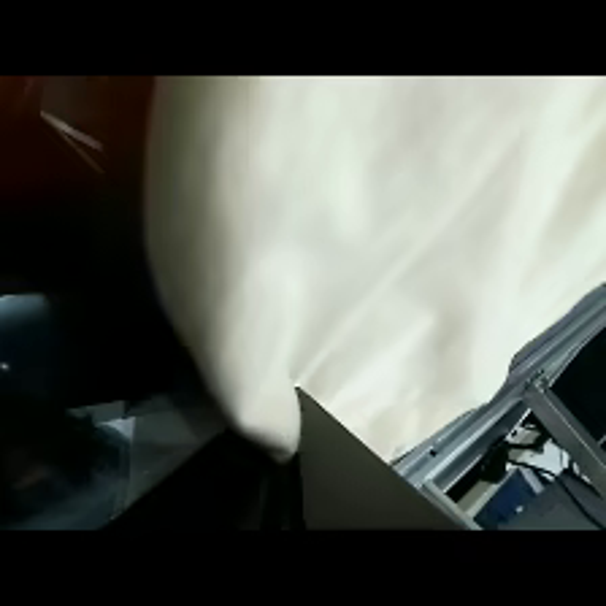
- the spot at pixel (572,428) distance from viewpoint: 50.8 centimeters
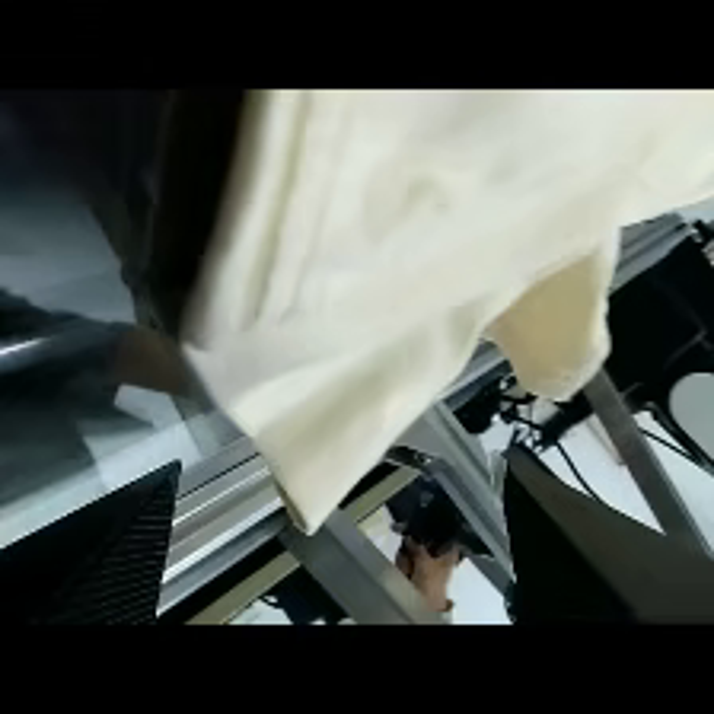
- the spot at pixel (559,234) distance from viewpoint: 23.7 centimeters
